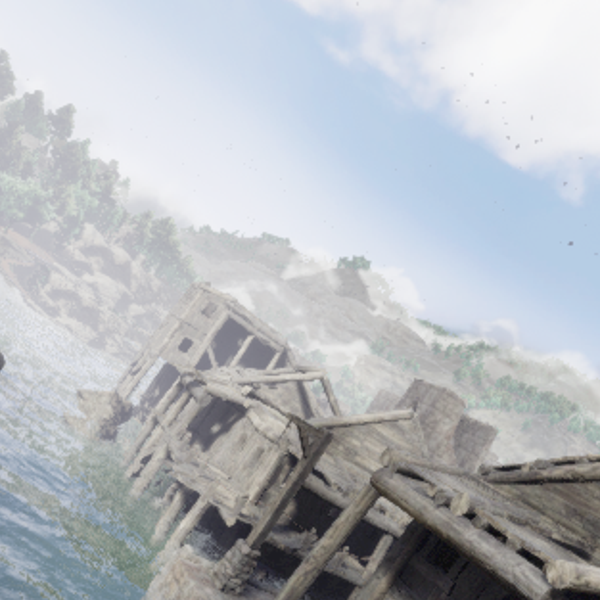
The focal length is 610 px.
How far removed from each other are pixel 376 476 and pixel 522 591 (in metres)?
4.04

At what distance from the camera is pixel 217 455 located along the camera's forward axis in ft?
84.7

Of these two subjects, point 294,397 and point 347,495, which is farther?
point 294,397

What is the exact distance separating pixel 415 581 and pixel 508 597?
2.37 m

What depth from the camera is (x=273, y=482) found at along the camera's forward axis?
865 inches

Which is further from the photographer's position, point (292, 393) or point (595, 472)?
point (292, 393)

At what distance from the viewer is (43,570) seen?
1357 cm

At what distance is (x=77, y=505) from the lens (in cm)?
1898

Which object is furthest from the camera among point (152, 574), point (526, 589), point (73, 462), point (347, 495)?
point (73, 462)

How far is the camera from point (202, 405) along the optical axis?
25.8 m

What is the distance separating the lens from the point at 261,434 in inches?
941

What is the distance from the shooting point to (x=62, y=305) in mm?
79455

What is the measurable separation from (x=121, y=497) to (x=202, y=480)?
12.6 ft

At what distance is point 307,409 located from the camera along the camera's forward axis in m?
37.8

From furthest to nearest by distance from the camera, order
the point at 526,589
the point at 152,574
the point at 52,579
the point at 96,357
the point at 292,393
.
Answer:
the point at 96,357, the point at 292,393, the point at 152,574, the point at 52,579, the point at 526,589

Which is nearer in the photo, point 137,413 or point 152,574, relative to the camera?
point 152,574

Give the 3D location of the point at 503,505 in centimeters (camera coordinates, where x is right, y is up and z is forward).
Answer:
(391, -401, 1143)

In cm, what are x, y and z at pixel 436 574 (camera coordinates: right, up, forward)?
(295, -599, 1264)

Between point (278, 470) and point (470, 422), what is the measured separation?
2824cm

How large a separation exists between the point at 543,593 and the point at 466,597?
3493 mm

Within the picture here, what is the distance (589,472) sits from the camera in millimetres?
11603

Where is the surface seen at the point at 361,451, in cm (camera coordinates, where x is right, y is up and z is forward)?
(240, -610, 2361)

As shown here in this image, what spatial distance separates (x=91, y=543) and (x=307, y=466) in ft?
22.8
